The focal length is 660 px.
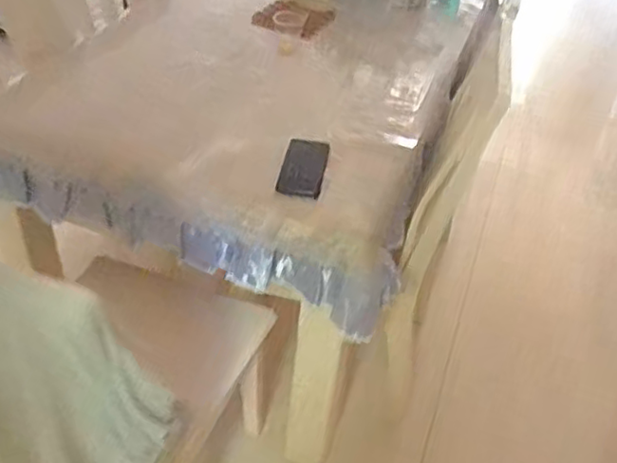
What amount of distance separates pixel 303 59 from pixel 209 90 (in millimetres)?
293

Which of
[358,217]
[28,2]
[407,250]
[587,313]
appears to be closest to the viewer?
[358,217]

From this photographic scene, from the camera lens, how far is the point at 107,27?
1.685 meters

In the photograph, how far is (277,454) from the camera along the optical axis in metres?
1.454

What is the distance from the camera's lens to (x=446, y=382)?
1749 mm

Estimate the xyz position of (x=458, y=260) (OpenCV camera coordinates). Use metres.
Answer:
(0.479, 0.093, 2.098)

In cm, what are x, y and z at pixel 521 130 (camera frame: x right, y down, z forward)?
(88.4, -41.9, 271.6)

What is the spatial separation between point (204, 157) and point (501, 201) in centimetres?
146.6

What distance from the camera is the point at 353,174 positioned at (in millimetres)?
1190

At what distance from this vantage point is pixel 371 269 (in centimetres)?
107.2

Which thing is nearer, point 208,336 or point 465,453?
point 208,336

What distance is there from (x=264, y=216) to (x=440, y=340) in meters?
0.919

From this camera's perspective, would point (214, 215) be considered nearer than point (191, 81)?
Yes

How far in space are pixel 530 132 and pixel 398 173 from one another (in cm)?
172.1

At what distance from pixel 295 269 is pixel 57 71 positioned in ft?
2.501

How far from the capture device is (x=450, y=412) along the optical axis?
1683 mm

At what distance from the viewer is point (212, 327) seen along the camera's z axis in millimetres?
1373

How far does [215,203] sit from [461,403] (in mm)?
951

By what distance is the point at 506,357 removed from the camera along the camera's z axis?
1.873 meters

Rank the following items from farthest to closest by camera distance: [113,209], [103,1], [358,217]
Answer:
1. [103,1]
2. [113,209]
3. [358,217]

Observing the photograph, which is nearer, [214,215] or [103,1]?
[214,215]

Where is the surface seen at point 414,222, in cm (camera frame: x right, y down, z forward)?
(22.2, -1.9, 137.5)

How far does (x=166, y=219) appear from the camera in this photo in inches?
46.66
